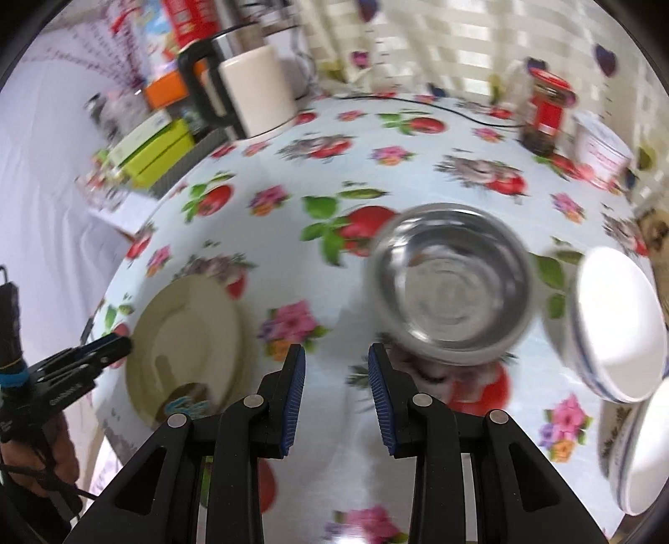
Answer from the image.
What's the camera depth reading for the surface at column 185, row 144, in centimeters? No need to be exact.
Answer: 43
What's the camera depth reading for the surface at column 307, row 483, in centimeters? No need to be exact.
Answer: 14
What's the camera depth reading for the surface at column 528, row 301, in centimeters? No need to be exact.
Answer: 14
